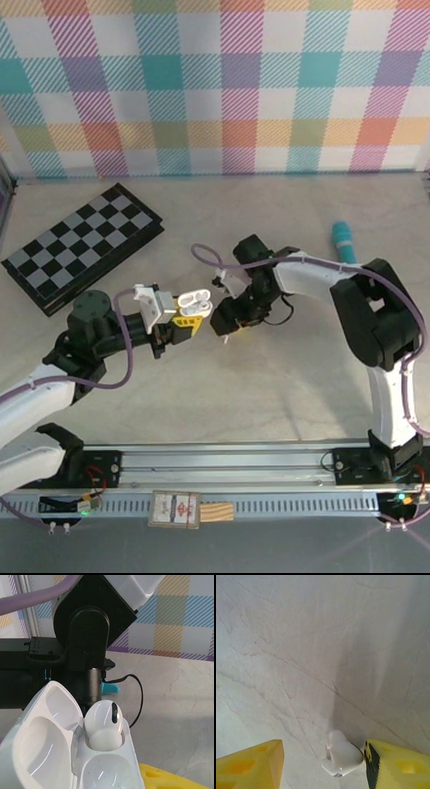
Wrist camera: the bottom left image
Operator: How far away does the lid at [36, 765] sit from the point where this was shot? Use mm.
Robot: 58 mm
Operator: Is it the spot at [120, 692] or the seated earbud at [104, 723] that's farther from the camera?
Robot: the spot at [120, 692]
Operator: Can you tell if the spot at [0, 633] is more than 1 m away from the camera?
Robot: no
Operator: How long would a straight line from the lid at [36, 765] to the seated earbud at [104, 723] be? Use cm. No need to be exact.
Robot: 3 cm
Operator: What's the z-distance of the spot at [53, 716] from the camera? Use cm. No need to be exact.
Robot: 8 cm
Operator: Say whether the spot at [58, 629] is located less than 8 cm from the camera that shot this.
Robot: no
